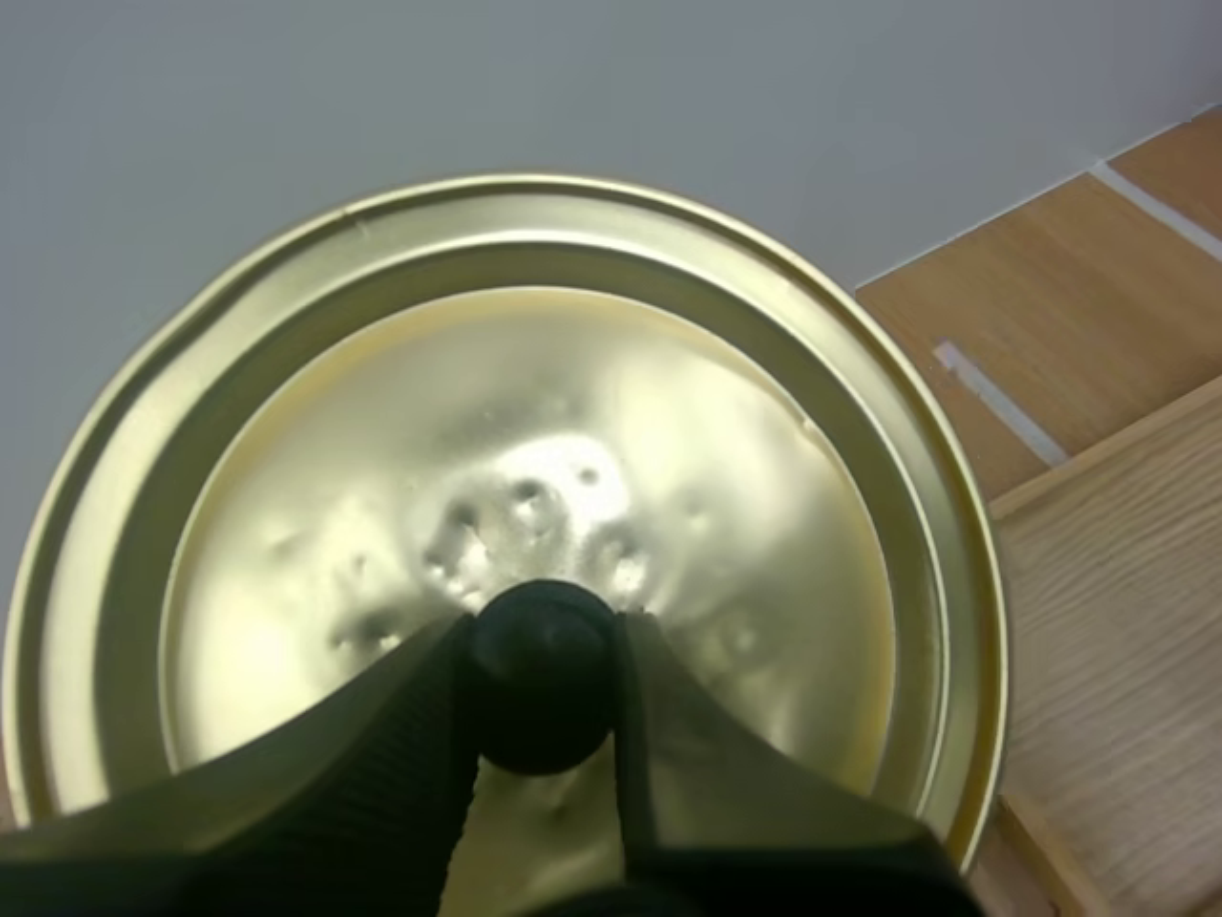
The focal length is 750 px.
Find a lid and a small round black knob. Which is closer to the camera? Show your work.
Lid: at (472, 386), depth ≈ 14.8 cm
Small round black knob: at (541, 660), depth ≈ 11.5 cm
Comparison: 11.5 < 14.8
Answer: small round black knob
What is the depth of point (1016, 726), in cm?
28.9
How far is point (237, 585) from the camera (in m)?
0.141
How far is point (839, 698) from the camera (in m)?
0.142
